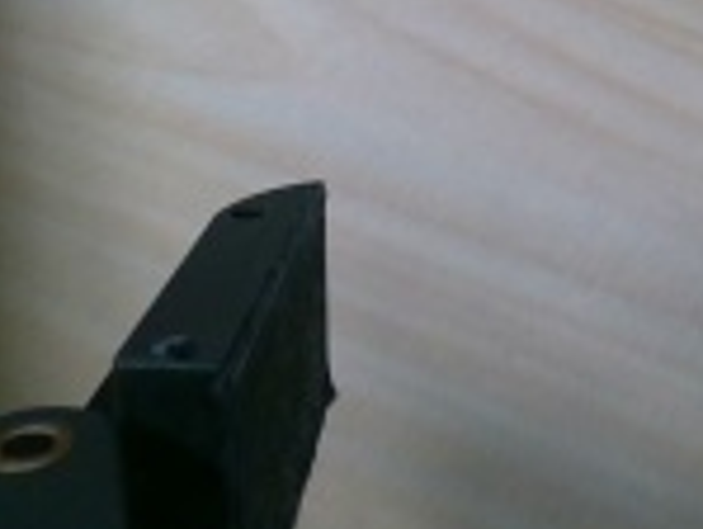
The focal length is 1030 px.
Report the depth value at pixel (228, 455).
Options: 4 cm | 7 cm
7 cm
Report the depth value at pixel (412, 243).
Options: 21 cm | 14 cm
14 cm
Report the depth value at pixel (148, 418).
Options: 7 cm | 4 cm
7 cm
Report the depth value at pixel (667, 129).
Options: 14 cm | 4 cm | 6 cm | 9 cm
14 cm
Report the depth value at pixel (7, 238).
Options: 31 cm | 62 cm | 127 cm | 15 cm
15 cm
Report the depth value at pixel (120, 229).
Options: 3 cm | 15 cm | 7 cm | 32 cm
15 cm
